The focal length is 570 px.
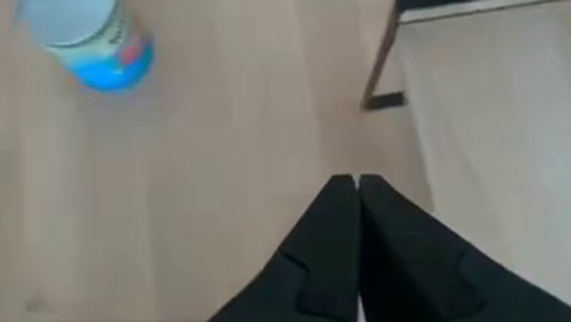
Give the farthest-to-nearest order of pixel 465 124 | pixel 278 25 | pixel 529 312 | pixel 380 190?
pixel 278 25 > pixel 465 124 > pixel 380 190 > pixel 529 312

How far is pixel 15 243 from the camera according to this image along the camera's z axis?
447 mm

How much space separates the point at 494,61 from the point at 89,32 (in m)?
0.257

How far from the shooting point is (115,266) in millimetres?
441

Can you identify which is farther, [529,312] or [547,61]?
[547,61]

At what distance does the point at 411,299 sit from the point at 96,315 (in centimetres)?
40.3

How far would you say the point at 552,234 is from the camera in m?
0.291

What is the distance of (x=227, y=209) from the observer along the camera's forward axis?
17.57 inches

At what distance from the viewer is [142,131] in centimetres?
46.1

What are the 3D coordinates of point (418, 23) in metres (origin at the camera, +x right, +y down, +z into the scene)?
(0.075, -0.077, 0.315)

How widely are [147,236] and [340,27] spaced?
0.227 m

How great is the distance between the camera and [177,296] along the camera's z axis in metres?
0.435

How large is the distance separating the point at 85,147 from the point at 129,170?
41 millimetres

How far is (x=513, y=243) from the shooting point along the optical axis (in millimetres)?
290

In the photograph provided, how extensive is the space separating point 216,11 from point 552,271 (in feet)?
1.074

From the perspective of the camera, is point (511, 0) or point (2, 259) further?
point (2, 259)

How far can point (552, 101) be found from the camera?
30.3 centimetres

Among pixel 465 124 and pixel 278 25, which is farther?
pixel 278 25

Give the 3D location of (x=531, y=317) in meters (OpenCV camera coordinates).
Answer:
(0.025, 0.016, 0.059)

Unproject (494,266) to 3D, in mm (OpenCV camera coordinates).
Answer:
(26, 13, 71)

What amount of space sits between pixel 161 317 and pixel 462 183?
24.8 cm

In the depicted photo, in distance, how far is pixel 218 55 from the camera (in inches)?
18.58

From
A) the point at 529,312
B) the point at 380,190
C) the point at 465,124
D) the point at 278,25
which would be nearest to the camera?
the point at 529,312
